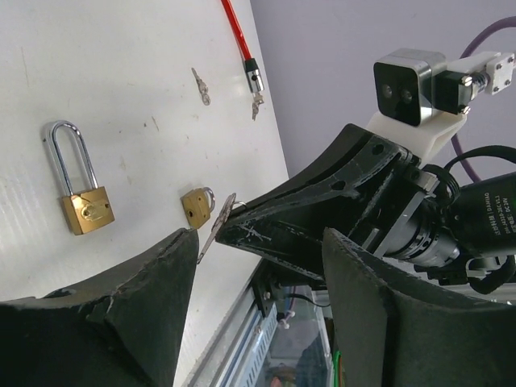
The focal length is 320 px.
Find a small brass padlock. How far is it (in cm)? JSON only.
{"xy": [197, 209], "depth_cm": 33.2}
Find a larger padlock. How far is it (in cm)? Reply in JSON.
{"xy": [89, 211], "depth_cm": 20.5}
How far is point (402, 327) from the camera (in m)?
0.06
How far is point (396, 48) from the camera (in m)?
0.68
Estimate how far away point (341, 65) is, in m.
0.72
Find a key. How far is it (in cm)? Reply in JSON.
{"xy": [222, 217], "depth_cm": 18.4}
